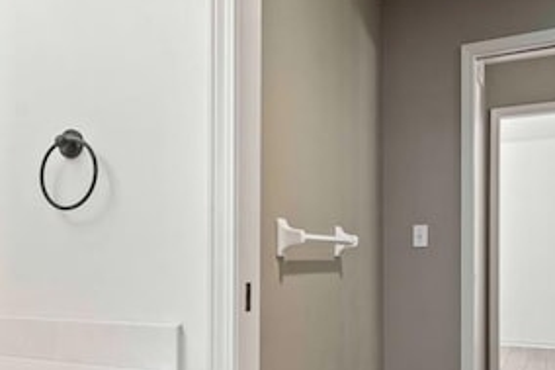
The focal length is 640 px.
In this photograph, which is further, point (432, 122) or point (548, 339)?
point (548, 339)

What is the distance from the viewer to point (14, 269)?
4.87 feet

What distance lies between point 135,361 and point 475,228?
2511 millimetres

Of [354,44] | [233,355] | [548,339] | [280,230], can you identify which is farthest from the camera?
[548,339]

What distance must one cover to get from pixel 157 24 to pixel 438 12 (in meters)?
2.45

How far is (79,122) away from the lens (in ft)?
4.75

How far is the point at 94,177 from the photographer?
1.41 metres

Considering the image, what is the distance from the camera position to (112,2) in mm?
1444

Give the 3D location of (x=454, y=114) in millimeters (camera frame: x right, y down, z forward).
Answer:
(855, -339, 3429)

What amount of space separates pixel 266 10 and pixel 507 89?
281cm

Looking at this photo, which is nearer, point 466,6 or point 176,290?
point 176,290

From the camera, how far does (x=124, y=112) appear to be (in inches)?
55.5

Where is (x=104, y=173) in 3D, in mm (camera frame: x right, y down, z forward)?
(-390, -27, 1406)

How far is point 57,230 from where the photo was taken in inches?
57.0

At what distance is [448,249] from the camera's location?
11.1ft

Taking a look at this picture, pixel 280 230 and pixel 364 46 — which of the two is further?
pixel 364 46

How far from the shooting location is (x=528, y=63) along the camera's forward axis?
4.39 meters

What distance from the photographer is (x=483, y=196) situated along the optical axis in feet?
14.6

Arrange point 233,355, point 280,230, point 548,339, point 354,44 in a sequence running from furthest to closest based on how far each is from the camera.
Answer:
point 548,339, point 354,44, point 280,230, point 233,355

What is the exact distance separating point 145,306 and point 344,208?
5.31 ft

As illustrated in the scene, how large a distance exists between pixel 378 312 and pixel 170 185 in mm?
2219

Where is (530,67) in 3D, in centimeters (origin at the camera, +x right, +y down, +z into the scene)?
(153, -71, 438)

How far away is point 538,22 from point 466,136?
615mm
